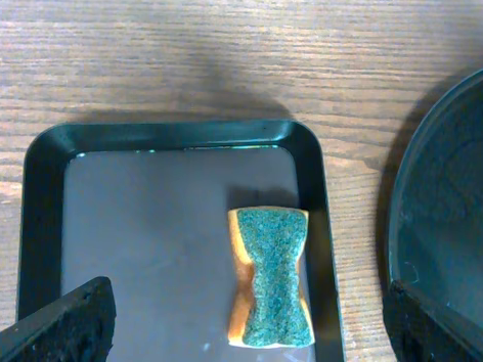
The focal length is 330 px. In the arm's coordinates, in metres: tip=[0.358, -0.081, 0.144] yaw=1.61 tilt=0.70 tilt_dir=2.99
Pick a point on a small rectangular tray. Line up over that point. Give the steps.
Small rectangular tray: pixel (125, 249)
Where the gripper would land: (215, 272)
Gap right in the image: about -0.063 m
Gap up in the image: about 0.015 m
Image right, in the arm's axes = (cos(yaw), sin(yaw)) = (cos(1.61), sin(1.61)) = (-0.039, 0.999)
Image up, in the arm's axes = (-sin(yaw), cos(yaw)) = (-0.999, -0.039)
Move = gap right * image right + gap up * image up = -0.063 * (-0.039, 0.999) + 0.015 * (-0.999, -0.039) = (-0.013, -0.064) m
Target = tip + move = (0.358, -0.081) + (-0.013, -0.064) = (0.345, -0.145) m
Distance to move = sqrt((-0.013)^2 + (-0.064)^2) = 0.065 m
Lined up already (within 0.02 m)? 0.065 >= 0.02, so no
